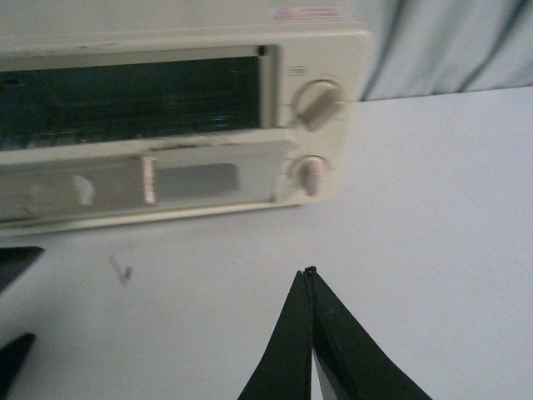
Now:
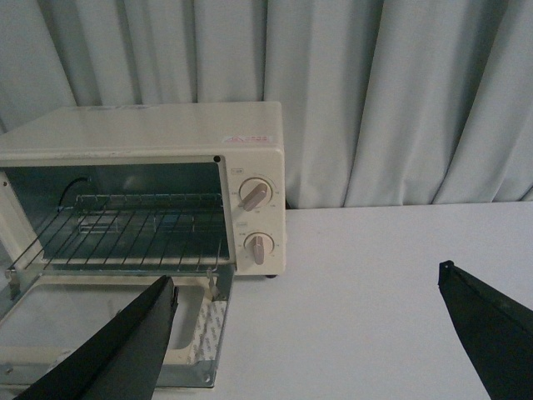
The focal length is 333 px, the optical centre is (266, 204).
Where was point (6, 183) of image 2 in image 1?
out of view
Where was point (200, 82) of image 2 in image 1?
out of view
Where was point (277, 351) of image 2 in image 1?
[342, 296]
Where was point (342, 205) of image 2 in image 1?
[364, 97]
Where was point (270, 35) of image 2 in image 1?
out of view
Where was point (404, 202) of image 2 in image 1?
[431, 91]
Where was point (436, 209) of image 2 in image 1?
[464, 100]
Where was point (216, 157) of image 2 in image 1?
[260, 48]
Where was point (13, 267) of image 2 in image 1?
out of view
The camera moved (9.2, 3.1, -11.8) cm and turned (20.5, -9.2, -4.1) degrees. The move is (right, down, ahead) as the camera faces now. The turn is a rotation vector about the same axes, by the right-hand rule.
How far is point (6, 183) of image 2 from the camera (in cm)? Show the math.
In image 1: out of view, so can't triangulate
Estimated depth ~ 37.5 cm
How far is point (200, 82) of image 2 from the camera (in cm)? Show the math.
In image 1: out of view, so can't triangulate
Estimated depth ~ 49.5 cm
